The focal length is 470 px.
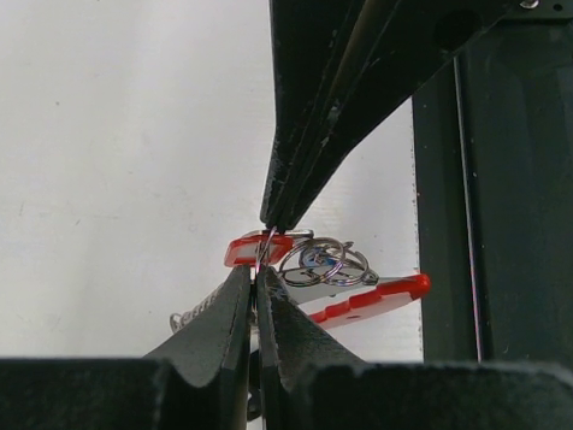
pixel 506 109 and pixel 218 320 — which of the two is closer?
pixel 218 320

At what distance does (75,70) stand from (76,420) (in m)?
0.37

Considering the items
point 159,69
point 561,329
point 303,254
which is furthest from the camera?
point 159,69

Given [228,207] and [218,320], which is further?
[228,207]

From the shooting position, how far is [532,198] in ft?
1.01

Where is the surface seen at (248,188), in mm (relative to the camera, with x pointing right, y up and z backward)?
(-26, 18, -316)

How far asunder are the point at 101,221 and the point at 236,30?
0.18 m

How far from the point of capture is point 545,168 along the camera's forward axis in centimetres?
31.5

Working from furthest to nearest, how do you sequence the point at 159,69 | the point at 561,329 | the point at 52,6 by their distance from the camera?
the point at 52,6 → the point at 159,69 → the point at 561,329

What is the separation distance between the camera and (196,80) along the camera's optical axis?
34.6 centimetres

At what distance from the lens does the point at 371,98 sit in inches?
4.19

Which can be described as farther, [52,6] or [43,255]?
[52,6]

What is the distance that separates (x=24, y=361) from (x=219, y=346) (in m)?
0.05

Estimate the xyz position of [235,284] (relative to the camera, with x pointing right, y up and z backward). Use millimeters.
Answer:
(-14, -18, -124)

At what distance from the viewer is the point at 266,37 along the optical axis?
35.8 cm

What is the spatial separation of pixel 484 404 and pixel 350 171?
29.0 cm

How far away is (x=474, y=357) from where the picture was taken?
280 millimetres

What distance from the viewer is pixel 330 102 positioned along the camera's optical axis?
4.35 inches

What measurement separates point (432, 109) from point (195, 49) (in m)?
0.18

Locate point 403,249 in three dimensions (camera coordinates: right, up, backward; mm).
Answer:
(73, -22, -300)

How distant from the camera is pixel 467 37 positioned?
3.57 inches

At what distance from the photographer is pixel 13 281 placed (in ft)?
0.97

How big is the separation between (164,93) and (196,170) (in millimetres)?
69
